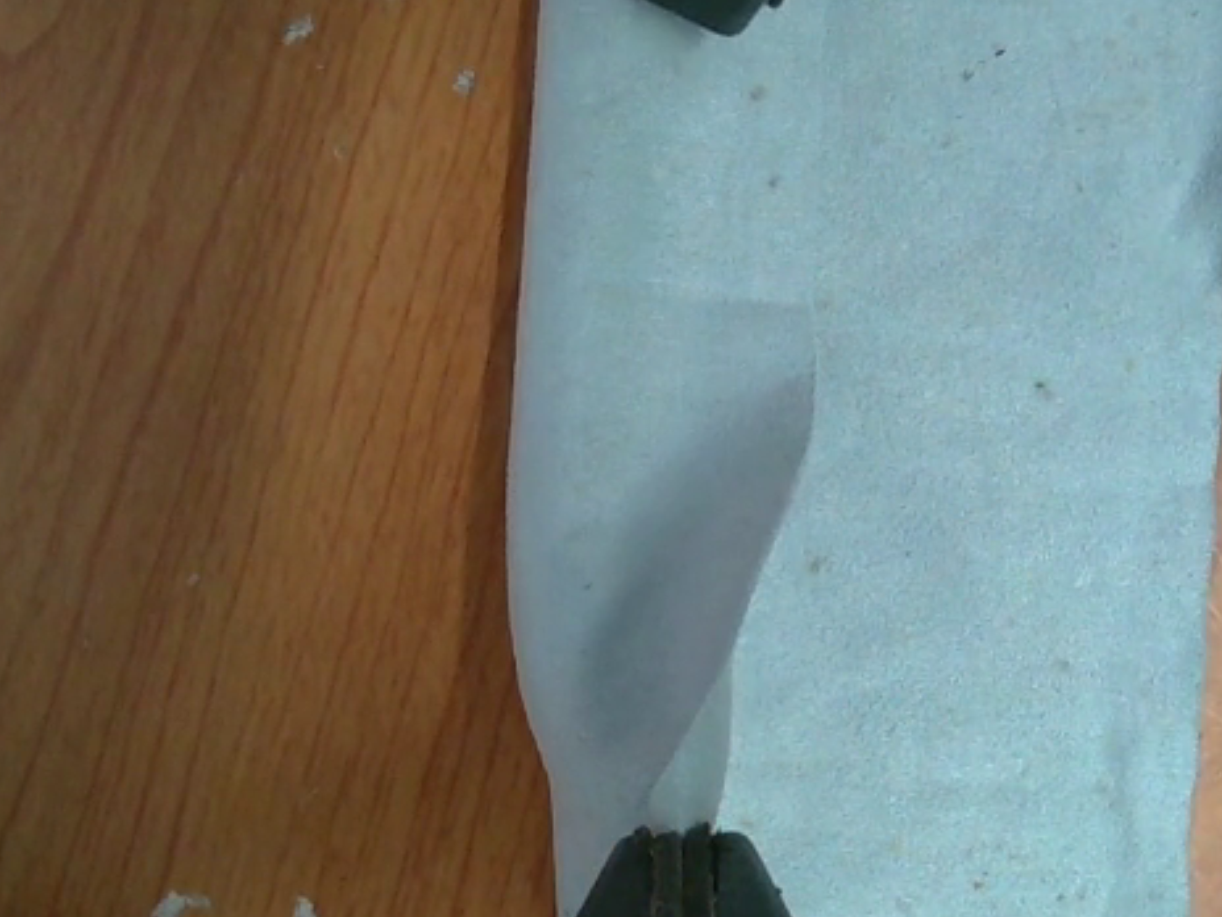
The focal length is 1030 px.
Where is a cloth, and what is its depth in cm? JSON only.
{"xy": [870, 341], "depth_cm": 13.4}
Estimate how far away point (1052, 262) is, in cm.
13.4
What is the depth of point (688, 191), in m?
0.13
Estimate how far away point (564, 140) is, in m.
0.13
